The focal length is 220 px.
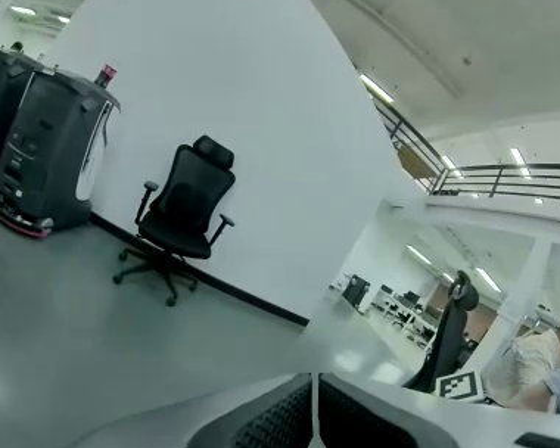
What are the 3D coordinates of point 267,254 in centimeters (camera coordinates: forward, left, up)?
(210.9, 12.2, -28.4)

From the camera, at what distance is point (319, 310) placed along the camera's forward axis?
321.7cm

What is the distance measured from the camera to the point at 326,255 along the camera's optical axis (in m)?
2.203

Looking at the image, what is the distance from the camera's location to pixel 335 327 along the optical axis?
278.0 cm

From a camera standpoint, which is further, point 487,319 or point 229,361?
point 487,319

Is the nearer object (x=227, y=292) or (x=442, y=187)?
(x=227, y=292)

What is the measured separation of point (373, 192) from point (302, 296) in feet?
4.345

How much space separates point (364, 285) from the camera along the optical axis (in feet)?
17.221

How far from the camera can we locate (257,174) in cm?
199.7

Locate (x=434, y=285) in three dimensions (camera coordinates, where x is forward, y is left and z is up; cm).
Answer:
(595.7, -495.7, -184.1)

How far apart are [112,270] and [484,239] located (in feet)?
17.001

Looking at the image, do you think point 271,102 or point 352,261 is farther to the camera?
point 352,261

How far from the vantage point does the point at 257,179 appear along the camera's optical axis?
2001mm

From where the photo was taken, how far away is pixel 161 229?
4.828 ft

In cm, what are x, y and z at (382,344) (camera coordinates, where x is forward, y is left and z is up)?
(320.2, -175.1, -204.6)

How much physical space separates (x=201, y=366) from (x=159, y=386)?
28.9 centimetres

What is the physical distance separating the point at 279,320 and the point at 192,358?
3.961ft

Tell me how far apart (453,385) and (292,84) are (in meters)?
2.265

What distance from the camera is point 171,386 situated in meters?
0.815

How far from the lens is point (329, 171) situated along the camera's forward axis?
82.33 inches

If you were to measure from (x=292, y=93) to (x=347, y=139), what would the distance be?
2.142 ft

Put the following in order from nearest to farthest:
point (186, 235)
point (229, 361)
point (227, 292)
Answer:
point (229, 361), point (186, 235), point (227, 292)

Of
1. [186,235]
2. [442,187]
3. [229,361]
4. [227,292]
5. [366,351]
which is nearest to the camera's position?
[229,361]
